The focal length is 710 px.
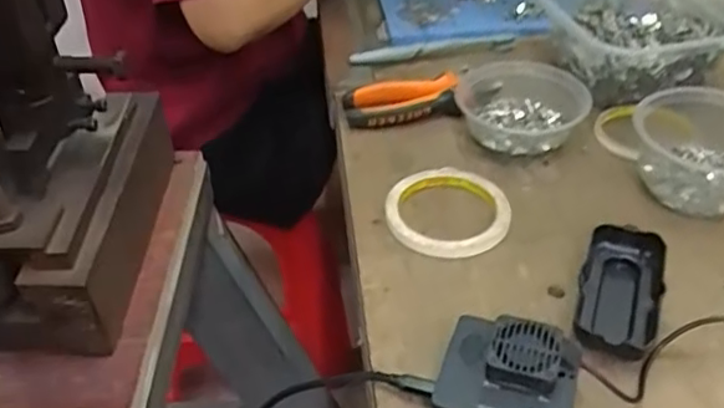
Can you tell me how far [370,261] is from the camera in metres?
0.529

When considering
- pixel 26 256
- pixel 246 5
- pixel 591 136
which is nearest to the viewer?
pixel 26 256

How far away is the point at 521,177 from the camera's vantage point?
0.602 m

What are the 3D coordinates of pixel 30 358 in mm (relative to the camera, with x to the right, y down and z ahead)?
(-239, 112, 512)

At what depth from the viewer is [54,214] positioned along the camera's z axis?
1.606 ft

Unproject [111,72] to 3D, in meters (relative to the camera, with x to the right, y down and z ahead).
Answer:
(-0.318, -0.167, 0.901)

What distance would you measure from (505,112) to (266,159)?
0.341 meters

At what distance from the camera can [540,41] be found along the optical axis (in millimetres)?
756

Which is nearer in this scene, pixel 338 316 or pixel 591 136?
pixel 591 136

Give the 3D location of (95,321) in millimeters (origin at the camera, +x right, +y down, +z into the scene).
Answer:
(-188, 83, 500)

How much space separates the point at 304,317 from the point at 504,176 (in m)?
0.640

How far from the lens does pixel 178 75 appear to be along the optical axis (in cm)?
84.3

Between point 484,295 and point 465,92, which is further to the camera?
point 465,92

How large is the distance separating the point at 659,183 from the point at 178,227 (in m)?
0.405

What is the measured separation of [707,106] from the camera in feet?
1.859

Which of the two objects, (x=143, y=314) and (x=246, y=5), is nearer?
(x=143, y=314)

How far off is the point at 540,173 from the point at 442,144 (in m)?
0.091

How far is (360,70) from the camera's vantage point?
28.39 inches

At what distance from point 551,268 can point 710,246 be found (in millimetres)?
121

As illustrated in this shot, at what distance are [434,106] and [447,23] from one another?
0.538 feet

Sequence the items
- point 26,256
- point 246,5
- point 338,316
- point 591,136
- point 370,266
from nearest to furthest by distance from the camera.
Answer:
point 26,256, point 370,266, point 591,136, point 246,5, point 338,316

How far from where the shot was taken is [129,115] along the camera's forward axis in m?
0.594

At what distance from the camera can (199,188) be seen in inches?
25.94
